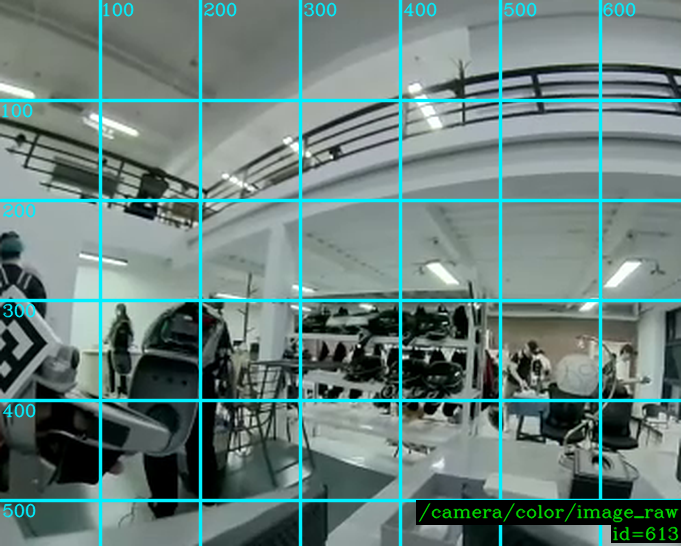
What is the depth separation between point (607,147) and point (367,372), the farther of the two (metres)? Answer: 0.88 m
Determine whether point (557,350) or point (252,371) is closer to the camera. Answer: point (252,371)
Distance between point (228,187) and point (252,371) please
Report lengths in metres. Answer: 3.37 m
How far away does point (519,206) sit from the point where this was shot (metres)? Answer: 2.53 m
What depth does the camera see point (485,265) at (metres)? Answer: 4.09 m
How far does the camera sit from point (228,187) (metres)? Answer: 4.46 m
